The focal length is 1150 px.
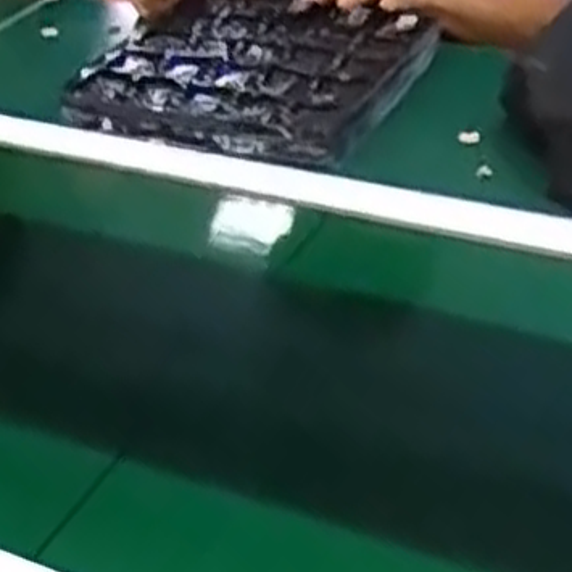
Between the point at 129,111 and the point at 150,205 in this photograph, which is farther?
the point at 150,205

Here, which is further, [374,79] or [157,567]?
[374,79]

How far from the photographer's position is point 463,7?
1.247 metres

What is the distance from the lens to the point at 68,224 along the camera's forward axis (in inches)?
49.22

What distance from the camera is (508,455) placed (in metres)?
1.357

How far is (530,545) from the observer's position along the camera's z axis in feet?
4.452

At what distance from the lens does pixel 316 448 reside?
1.473m

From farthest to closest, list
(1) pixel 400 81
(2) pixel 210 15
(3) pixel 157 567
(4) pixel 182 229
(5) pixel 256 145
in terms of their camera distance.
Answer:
(4) pixel 182 229, (2) pixel 210 15, (1) pixel 400 81, (5) pixel 256 145, (3) pixel 157 567

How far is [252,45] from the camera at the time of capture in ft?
3.598

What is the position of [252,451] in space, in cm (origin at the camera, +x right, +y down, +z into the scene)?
(-4.5, 22.3, 153.1)

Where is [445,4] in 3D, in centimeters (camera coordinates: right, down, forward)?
(16.2, -28.6, 123.5)

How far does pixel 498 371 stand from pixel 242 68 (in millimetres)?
498

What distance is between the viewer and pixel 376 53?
108.8cm

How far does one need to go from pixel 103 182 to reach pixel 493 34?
44.0 cm

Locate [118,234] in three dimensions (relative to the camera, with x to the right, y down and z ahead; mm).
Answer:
(-188, -58, 1293)

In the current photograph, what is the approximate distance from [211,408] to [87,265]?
0.319 metres

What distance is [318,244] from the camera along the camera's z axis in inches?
54.17

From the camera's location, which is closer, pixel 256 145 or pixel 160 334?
pixel 256 145

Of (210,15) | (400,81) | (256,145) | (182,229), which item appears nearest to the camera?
(256,145)

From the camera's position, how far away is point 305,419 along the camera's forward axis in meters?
1.500

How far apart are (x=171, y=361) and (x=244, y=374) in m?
0.122

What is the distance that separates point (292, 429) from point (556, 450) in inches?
13.99

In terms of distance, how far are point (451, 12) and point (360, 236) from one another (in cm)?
26.4
